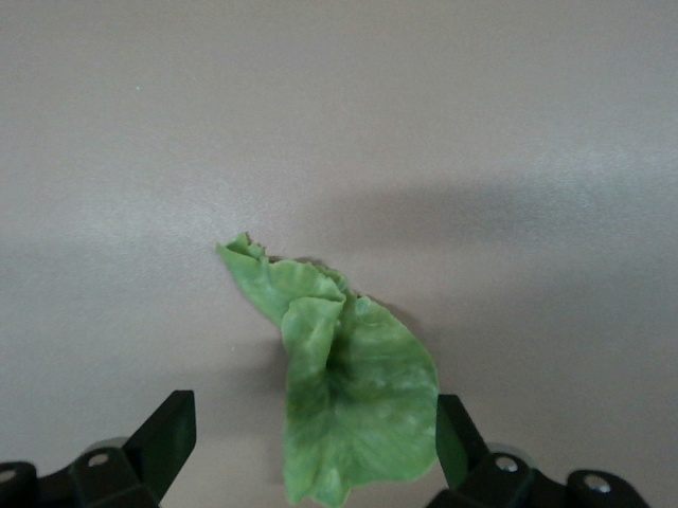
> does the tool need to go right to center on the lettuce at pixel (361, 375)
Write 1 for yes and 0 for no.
1
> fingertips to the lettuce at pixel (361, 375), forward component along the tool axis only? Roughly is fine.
4 centimeters.
